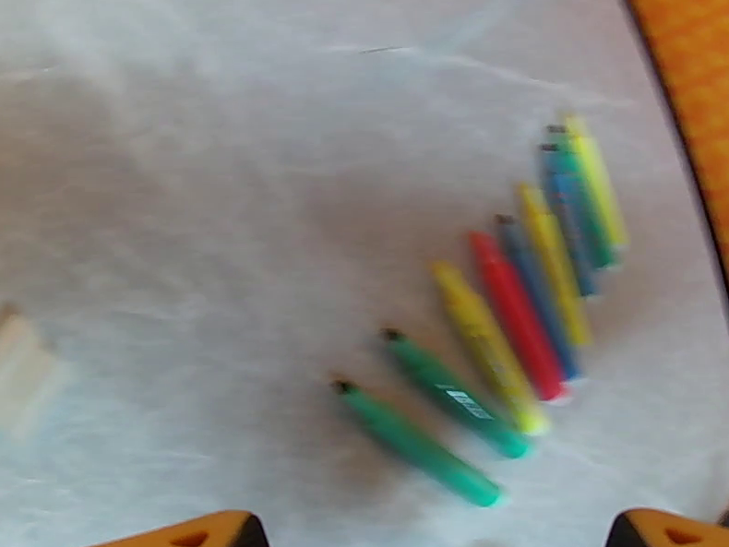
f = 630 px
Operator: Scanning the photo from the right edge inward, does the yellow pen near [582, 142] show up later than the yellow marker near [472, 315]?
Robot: no
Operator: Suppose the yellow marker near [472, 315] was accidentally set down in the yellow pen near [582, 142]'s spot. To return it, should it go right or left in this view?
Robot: left
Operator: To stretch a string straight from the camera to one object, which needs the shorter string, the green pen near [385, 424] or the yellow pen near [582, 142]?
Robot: the green pen
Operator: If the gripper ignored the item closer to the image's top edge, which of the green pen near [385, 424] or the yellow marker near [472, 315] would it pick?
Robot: the green pen
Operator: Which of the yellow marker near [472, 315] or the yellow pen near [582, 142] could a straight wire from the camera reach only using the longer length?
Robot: the yellow pen
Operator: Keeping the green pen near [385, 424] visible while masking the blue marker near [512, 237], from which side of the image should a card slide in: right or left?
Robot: right
